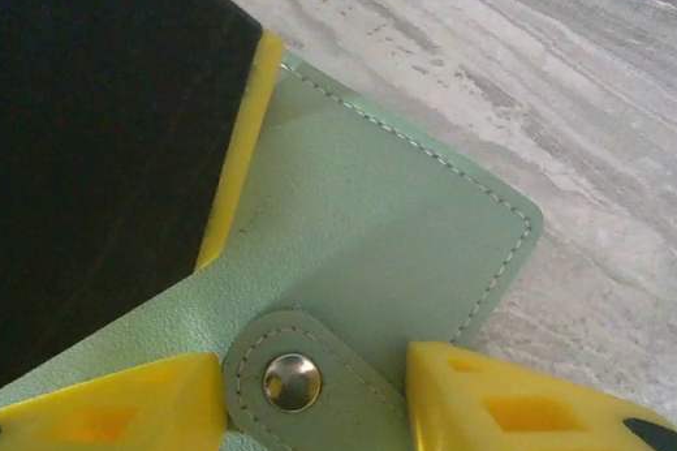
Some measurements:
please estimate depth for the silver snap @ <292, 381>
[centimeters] about 9 cm
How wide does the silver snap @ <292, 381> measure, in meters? about 0.01 m
